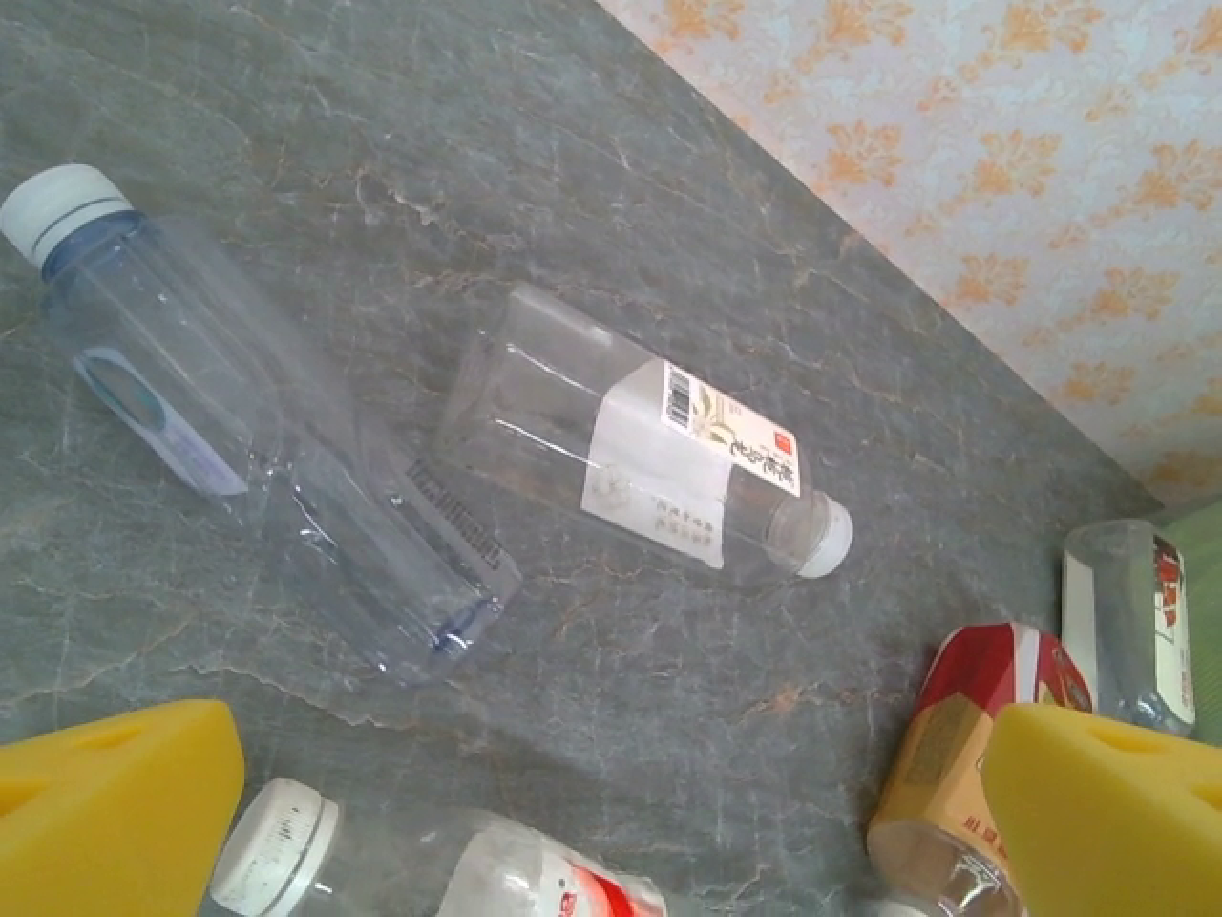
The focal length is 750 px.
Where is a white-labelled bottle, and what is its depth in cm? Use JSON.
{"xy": [566, 411], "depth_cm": 27.5}
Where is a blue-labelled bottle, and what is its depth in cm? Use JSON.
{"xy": [214, 377], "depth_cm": 20.8}
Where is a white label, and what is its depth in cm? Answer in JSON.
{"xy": [104, 367], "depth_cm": 21.2}
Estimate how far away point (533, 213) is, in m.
0.36
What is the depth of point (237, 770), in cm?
9.4
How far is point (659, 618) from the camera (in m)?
0.33
